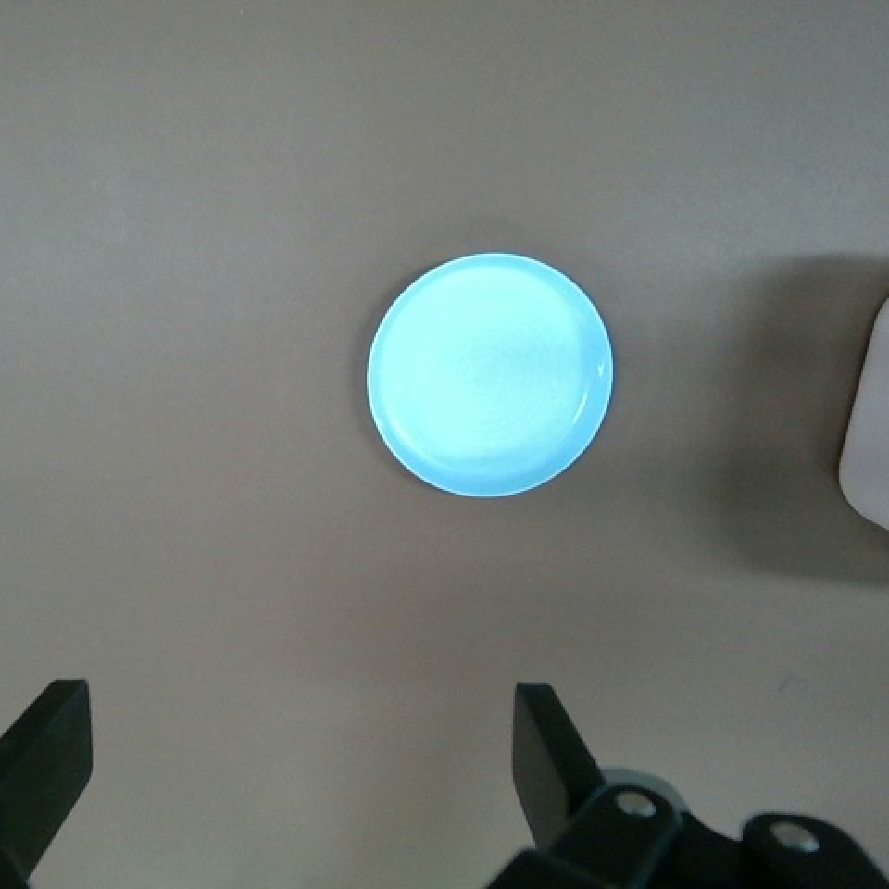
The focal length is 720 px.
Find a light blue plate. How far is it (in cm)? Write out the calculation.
Position in the image: (491, 356)
Opposite edges: (369, 375), (612, 375)
Size in pixels = 612 - 369 = 243 px
Physical size: about 18.4 cm
Distance = focal length * physical size / size in pixels = 720 * 18.4 / 243 = 54.5 cm
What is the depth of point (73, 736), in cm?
14.3
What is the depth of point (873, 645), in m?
0.600
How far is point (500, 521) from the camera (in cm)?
58.8
